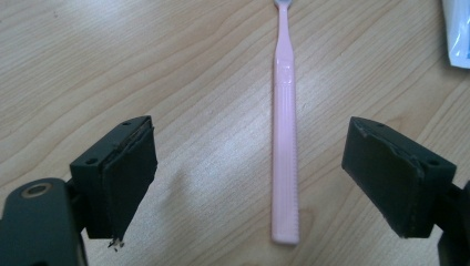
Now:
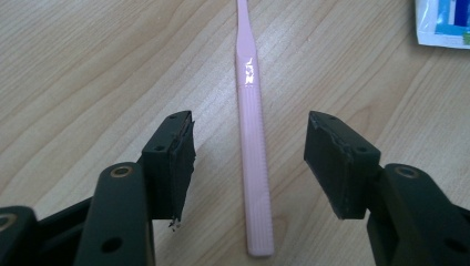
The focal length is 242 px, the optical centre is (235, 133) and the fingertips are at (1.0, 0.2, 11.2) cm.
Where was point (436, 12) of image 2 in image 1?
[467, 40]
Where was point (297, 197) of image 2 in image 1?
[325, 194]
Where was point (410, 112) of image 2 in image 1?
[444, 128]
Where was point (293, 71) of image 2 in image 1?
[326, 79]
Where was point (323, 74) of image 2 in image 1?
[355, 85]
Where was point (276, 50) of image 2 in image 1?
[311, 61]
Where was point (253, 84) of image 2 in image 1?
[289, 84]
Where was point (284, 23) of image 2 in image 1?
[319, 40]
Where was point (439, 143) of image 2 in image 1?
out of view
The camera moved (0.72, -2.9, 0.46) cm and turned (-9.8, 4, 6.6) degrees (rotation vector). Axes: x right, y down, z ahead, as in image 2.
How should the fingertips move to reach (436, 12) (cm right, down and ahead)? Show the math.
Match in image 1: (467, 40)
Lens distortion: small
Without the rotation = (467, 40) rotated by (9.8, -4, -6.6) degrees = (441, -30)
Parallax in y = -30 − 12 = -42 px
Pixels from centre = -30 − 133 = -163 px
Depth = (focal length × move down − pixels from centre × move ahead) / parallax = (242 × (-2.9) − (-163) × 0.46) / (-42) = (-701.8 − (-74.98)) / (-42) = -626.82 / (-42) = 14.9 cm
Right of the camera = (x − centre x) × depth / focal length = (436 − 235) × 14.9 / 242 = 12.4 cm
Down from the camera = (y − centre y) × depth / focal length = (12 − 133) × 14.9 / 242 = -7.5 cm
Offset = (right, down, depth) − fingertips = (12.4, -7.5, 14.9) − (1.0, 0.2, 11.2) = (11.4, -7.7, 3.7) cm
Would the fingertips close on that exact spot? no
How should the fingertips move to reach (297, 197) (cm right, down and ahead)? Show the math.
Match in image 1: (325, 194)
Lens distortion: small
Without the rotation = (325, 194) rotated by (9.8, -4, -6.6) degrees = (308, 141)
Parallax in y = 141 − 197 = -56 px
Pixels from centre = 141 − 133 = 8 px
Depth = (focal length × move down − pixels from centre × move ahead) / parallax = (242 × (-2.9) − 8 × 0.46) / (-56) = (-701.8 − 3.68) / (-56) = -705.48 / (-56) = 12.6 cm
Right of the camera = (x − centre x) × depth / focal length = (297 − 235) × 12.6 / 242 = 3.2 cm
Down from the camera = (y − centre y) × depth / focal length = (197 − 133) × 12.6 / 242 = 3.3 cm
Offset = (right, down, depth) − fingertips = (3.2, 3.3, 12.6) − (1.0, 0.2, 11.2) = (2.2, 3.1, 1.4) cm
Would the fingertips close on that exact spot? no
